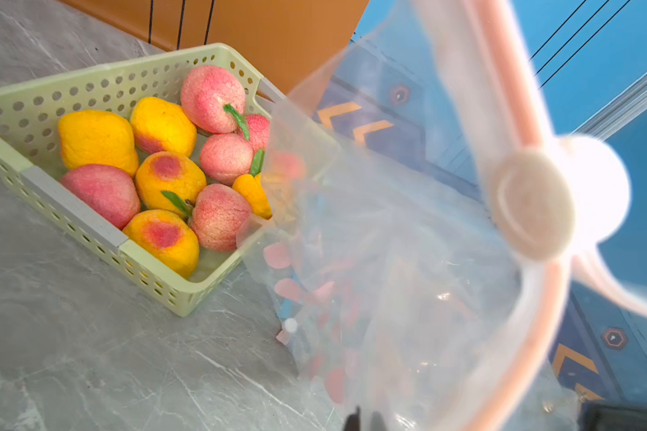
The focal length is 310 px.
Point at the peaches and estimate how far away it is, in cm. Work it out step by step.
Position in the image: (212, 97)
Edges: (199, 127), (226, 70)
Size in pixels = √((226 − 199)² + (127 − 70)²) = 63 px
True size ≈ 6.6 cm
Depth = focal length × true size / size in pixels = 310 × 6.6 / 63 = 32.5 cm
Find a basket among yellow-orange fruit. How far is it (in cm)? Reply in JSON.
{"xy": [95, 137], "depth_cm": 27.8}
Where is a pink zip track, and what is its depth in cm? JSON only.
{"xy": [539, 318], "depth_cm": 4.9}
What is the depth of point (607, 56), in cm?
60.8
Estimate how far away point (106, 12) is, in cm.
44.2
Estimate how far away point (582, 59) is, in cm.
60.6
